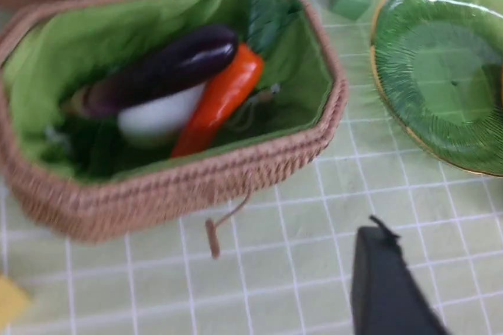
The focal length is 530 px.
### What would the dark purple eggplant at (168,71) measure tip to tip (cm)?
That's around 14.5 cm.

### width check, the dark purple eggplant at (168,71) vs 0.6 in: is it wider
Yep.

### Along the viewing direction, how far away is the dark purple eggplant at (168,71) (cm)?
It's about 39.6 cm away.

